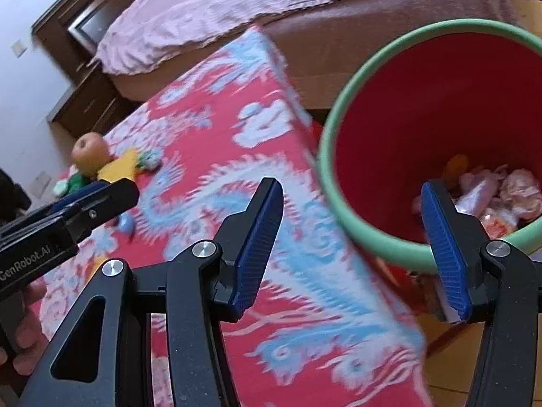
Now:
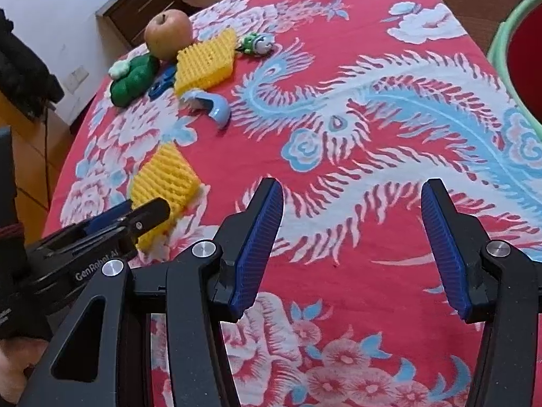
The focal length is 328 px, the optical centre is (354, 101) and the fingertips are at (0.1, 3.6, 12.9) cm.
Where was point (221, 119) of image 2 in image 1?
[127, 229]
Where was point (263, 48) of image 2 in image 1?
[153, 164]
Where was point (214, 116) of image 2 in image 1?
[122, 227]
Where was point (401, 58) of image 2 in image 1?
[238, 164]
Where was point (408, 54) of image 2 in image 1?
[243, 159]
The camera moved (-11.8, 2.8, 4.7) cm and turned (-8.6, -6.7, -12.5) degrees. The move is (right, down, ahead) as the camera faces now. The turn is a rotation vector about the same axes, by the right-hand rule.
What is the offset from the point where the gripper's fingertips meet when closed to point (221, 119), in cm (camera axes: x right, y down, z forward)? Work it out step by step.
Same point in image 1: (127, 229)
Lens distortion: too large to triangulate
Depth by eye: about 26.9 cm
Right of the camera: about -11.6 cm
Down from the camera: about 1.6 cm
Offset = (right, down, depth) - fingertips = (-11.6, 1.6, 26.9) - (0.1, 3.6, 12.9) = (-11.7, -2.0, 14.0) cm
If I closed now, would that point be between the fingertips? no
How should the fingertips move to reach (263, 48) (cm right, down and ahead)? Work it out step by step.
Same point in image 1: (153, 164)
Lens distortion: too large to triangulate
Depth by eye: about 32.5 cm
Right of the camera: about -9.3 cm
Down from the camera: about -5.4 cm
Offset = (right, down, depth) - fingertips = (-9.3, -5.4, 32.5) - (0.1, 3.6, 12.9) = (-9.4, -9.0, 19.6) cm
If I closed now, would that point be between the fingertips? no
